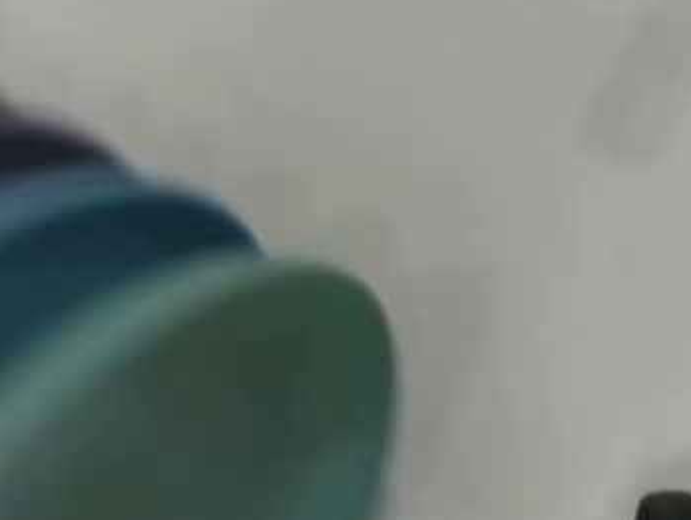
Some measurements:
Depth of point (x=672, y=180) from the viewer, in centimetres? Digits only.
30.4
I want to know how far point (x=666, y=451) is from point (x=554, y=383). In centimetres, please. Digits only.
2.9
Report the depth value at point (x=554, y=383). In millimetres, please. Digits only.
284
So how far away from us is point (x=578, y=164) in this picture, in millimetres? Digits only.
310
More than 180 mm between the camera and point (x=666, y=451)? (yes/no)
Yes.
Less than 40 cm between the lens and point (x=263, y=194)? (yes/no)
Yes.
